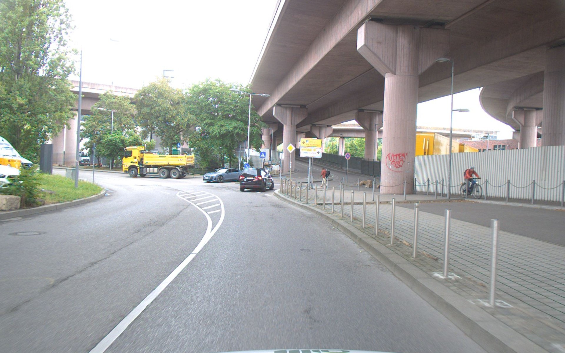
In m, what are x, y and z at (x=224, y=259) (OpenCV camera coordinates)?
(-1.12, 1.45, 8.46)

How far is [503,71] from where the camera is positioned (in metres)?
42.3

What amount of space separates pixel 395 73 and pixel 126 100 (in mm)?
54059

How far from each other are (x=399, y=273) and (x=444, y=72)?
43.9m

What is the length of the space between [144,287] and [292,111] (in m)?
69.8

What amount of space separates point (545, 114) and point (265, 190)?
791 inches

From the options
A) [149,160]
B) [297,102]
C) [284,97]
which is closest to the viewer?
[149,160]

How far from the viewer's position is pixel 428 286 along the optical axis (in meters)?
6.17

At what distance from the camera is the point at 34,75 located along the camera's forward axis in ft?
151

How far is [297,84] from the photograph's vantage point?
54399mm

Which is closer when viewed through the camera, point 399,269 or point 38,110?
point 399,269

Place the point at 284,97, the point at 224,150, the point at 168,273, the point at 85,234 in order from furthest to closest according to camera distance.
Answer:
the point at 284,97, the point at 224,150, the point at 85,234, the point at 168,273

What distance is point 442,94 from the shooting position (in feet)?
187

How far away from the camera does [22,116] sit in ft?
145

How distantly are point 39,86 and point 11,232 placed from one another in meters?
41.0

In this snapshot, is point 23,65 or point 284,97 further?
point 284,97

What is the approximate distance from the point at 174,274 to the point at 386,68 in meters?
23.6

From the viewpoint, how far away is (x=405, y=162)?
28.0 m

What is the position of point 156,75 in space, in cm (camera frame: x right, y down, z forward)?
(-1733, -1243, 6288)

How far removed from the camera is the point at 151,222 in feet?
46.7

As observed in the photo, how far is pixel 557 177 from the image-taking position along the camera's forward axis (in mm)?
22399

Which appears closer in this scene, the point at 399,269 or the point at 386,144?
the point at 399,269

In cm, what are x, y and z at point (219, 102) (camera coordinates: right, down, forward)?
(-877, -868, 6113)
